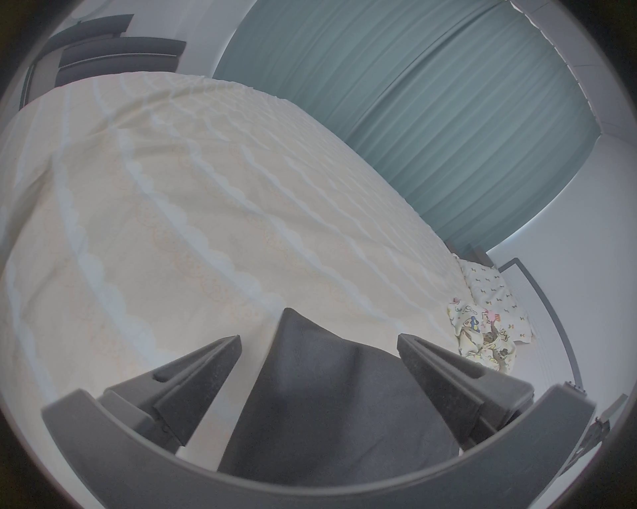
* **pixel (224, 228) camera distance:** 14 centimetres
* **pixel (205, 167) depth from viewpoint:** 17 centimetres
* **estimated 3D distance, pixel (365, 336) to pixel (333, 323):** 4 centimetres
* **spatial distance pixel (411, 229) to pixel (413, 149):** 95 centimetres
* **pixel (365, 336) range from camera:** 17 centimetres
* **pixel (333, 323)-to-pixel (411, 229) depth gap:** 45 centimetres
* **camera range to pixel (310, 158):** 38 centimetres
